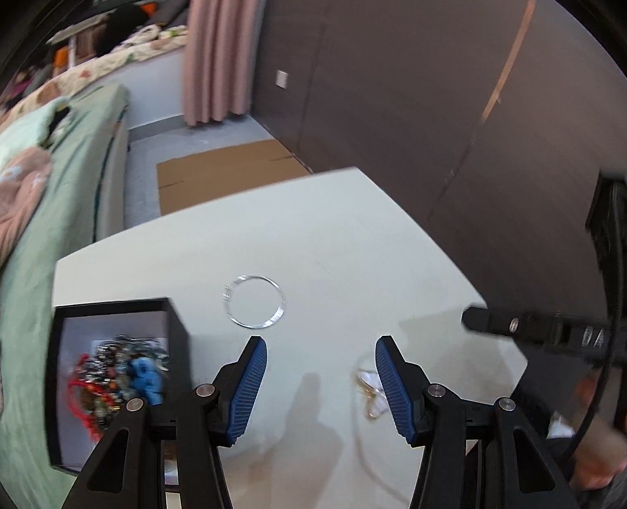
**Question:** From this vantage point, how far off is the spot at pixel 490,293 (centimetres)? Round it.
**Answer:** 55cm.

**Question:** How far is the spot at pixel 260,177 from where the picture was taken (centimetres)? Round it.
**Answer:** 108cm.

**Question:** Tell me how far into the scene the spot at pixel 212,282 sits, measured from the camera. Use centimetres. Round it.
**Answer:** 21cm.

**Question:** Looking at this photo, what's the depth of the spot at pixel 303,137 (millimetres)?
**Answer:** 1109mm.

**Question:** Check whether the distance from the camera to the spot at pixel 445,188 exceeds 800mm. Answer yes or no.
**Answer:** No.

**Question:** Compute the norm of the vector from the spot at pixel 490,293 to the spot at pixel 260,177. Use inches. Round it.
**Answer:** 39in.

